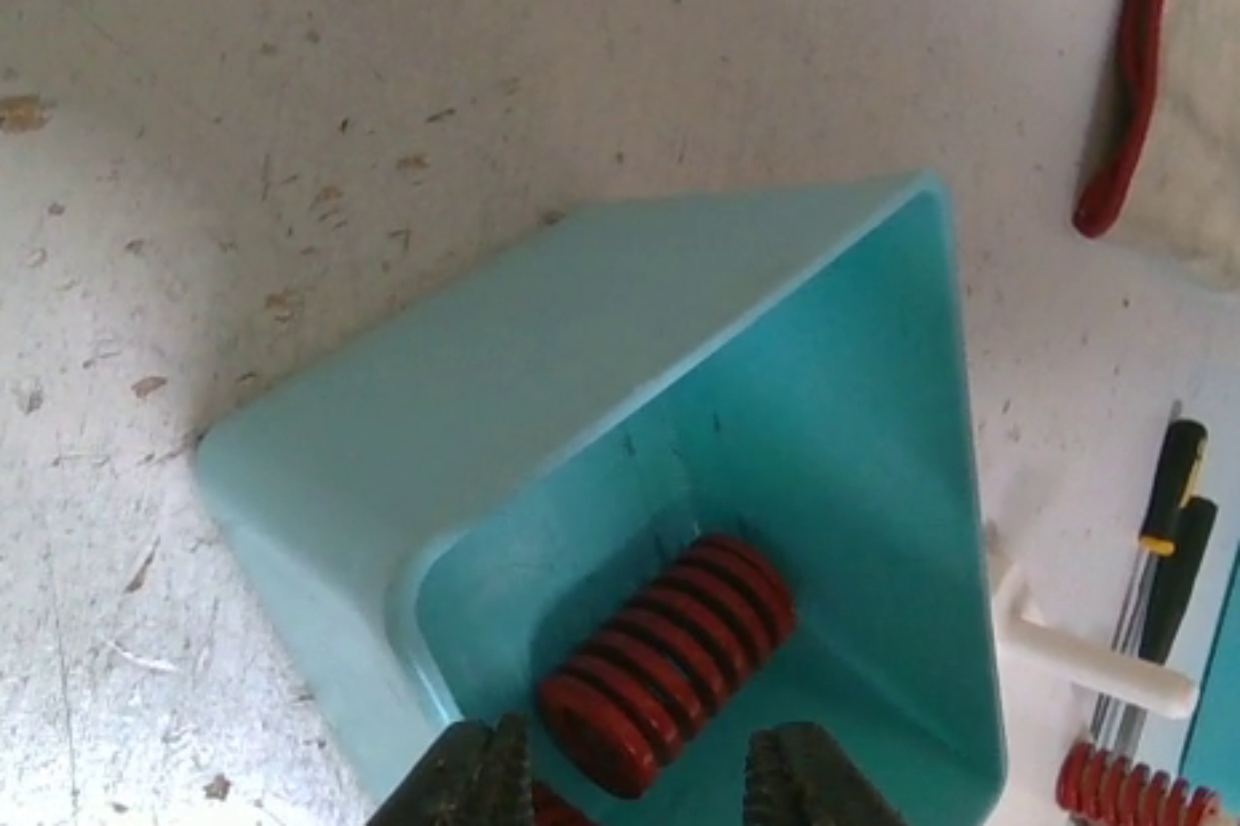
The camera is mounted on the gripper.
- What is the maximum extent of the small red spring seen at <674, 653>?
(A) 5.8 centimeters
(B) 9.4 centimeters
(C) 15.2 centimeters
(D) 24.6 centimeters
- A
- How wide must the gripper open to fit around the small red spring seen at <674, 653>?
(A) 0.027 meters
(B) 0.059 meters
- A
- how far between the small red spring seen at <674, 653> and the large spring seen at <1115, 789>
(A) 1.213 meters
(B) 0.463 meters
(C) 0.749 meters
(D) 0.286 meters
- D
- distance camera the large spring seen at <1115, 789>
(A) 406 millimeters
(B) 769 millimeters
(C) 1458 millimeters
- A
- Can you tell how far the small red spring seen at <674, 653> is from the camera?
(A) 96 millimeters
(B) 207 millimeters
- B
